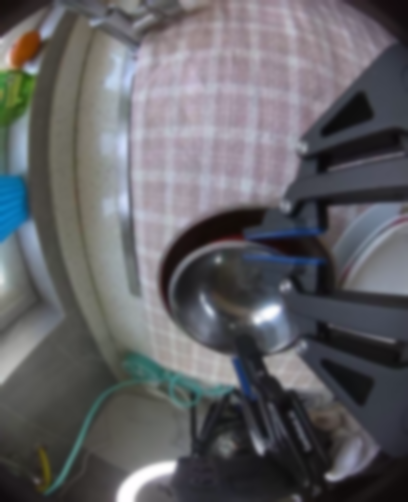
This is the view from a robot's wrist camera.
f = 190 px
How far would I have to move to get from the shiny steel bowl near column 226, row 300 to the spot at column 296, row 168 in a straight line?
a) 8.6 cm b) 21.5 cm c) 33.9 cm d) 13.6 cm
d)
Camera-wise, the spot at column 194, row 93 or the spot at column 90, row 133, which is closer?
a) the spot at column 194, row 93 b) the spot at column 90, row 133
a)
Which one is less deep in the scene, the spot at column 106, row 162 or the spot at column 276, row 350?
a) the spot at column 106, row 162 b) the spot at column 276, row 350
b)
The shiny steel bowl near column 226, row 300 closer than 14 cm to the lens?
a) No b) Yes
a)
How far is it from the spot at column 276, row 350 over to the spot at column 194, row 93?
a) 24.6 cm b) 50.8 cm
a)
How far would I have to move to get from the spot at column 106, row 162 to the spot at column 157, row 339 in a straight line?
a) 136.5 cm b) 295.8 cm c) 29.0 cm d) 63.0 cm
c)
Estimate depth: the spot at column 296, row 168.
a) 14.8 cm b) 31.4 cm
a)
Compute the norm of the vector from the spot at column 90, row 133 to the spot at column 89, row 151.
2.7 cm
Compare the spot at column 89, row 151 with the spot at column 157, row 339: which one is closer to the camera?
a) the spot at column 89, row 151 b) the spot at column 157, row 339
a)
